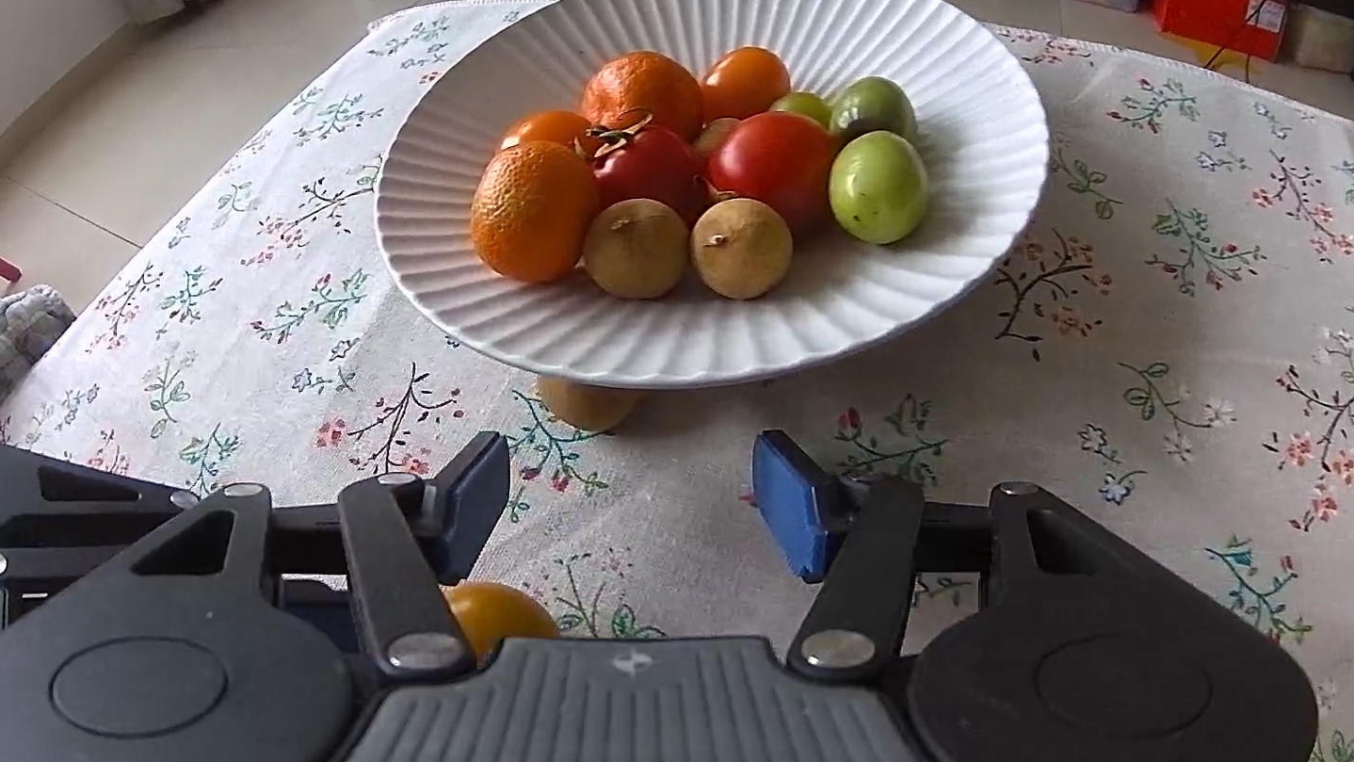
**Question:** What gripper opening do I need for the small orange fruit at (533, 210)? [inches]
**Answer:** 1.2 in

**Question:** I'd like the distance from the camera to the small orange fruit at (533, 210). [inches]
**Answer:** 6.6 in or so.

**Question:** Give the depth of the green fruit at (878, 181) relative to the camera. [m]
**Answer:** 0.161 m, roughly.

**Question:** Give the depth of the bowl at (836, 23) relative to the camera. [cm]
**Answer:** It's 24.7 cm away.

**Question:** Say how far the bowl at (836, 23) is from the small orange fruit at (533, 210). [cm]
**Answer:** Just about 15.2 cm.

